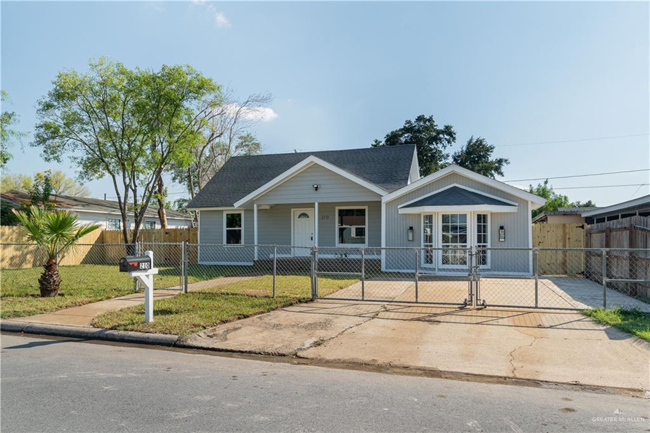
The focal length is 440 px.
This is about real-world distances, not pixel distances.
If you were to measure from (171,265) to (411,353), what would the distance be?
18.1 meters

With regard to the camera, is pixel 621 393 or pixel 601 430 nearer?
pixel 601 430

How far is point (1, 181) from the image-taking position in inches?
1588

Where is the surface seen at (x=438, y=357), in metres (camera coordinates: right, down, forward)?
(1.62, 2.00, 6.23)

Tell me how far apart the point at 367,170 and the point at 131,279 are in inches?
425

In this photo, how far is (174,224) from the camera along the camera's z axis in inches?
1444

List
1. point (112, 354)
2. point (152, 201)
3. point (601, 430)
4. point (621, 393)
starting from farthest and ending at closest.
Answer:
point (152, 201) > point (112, 354) > point (621, 393) > point (601, 430)

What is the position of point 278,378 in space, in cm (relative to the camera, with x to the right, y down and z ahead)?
(-57, 199, 539)

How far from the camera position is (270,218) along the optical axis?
20.3 meters

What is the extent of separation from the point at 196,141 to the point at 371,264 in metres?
10.9

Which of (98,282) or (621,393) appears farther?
(98,282)

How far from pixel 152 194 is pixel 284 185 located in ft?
28.5

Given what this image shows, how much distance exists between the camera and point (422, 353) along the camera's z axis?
6.41 metres

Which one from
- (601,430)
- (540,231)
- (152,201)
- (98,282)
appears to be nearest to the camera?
(601,430)

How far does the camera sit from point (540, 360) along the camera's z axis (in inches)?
238

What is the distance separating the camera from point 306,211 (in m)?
19.9

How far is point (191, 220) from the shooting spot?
3806cm

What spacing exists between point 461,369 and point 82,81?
66.1 ft

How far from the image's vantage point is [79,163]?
69.7 ft

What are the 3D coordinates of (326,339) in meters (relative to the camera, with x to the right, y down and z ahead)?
(0.03, 2.03, 7.21)

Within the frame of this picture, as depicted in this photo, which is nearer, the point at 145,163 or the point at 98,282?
the point at 98,282

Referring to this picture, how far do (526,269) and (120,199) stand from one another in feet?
61.1

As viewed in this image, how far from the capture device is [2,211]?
23703mm
